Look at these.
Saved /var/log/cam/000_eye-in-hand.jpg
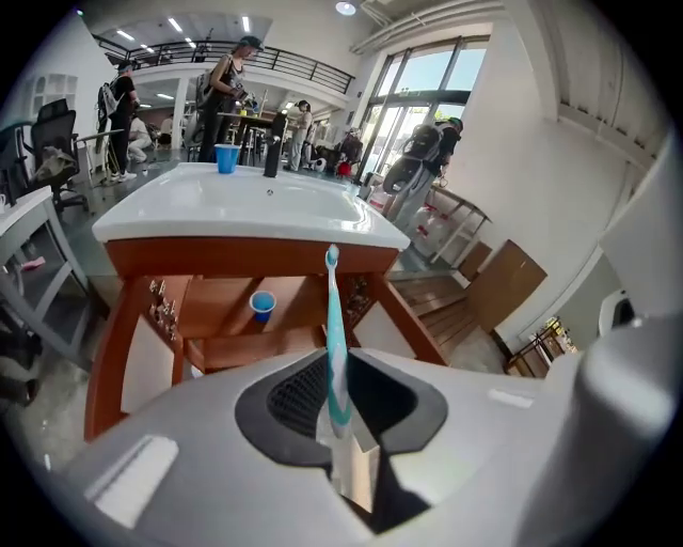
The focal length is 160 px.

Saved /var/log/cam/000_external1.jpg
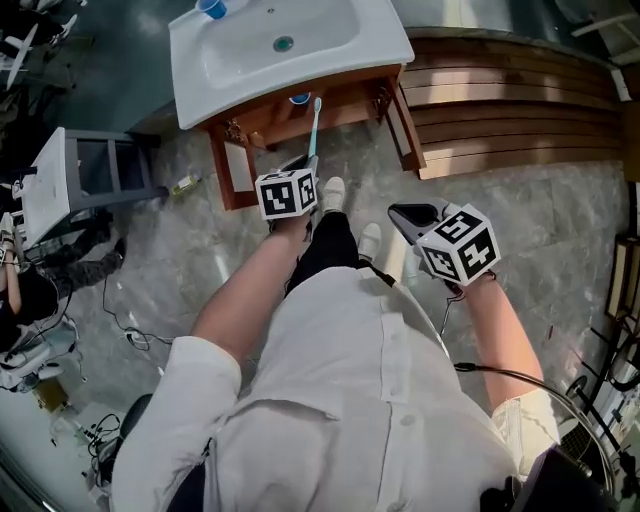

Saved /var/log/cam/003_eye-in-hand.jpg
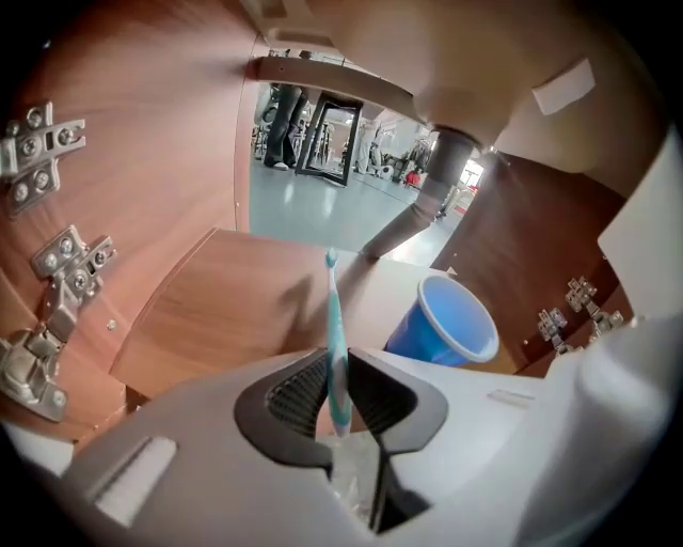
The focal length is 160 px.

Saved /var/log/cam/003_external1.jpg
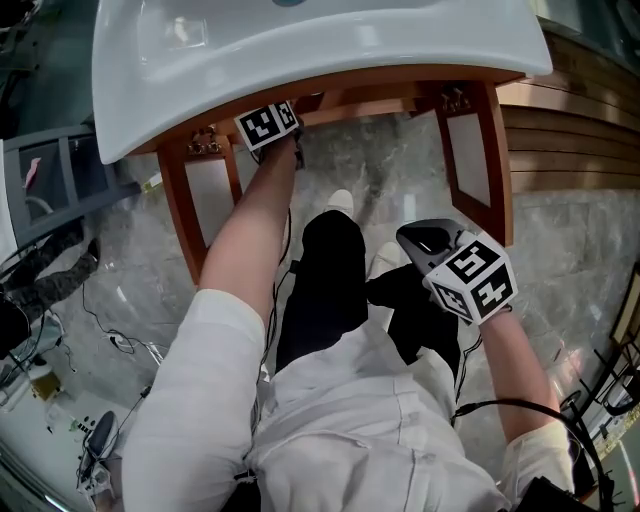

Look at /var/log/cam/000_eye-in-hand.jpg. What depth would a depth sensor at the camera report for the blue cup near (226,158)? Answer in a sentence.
The blue cup near (226,158) lies at roughly 0.33 meters from the camera.
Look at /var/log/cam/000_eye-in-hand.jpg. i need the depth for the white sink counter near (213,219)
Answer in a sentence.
From where the picture was taken, the white sink counter near (213,219) is about 0.18 meters away.
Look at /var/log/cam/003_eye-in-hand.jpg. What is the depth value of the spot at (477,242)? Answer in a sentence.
The spot at (477,242) sits 0.32 meters from the camera.
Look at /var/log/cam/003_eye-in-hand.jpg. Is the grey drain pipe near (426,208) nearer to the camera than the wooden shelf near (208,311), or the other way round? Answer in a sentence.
Between the grey drain pipe near (426,208) and the wooden shelf near (208,311), the nearer to the camera turns out to be the wooden shelf.
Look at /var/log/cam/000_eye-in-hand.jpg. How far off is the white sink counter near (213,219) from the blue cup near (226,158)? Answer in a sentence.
The blue cup near (226,158) and the white sink counter near (213,219) sit about 0.30 meters from each other.
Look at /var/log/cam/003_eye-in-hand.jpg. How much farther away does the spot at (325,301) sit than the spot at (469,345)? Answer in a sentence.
The additional distance from the camera to the spot at (325,301), beyond the spot at (469,345), is 0.07 meters.
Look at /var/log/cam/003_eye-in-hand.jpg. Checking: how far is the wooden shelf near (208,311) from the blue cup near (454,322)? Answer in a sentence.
A string stretched from the wooden shelf near (208,311) to the blue cup near (454,322) would measure 0.22 meters.
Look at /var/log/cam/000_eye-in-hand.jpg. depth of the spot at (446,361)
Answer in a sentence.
Seen from the camera, the spot at (446,361) lies at a depth of 0.26 meters.
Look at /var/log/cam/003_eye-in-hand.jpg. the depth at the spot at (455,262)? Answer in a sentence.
The image puts the spot at (455,262) at a depth of 0.39 meters.
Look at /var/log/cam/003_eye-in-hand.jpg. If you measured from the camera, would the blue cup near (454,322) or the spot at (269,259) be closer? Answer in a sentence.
The nearer to the camera, of the blue cup near (454,322) and the spot at (269,259), is the blue cup near (454,322).
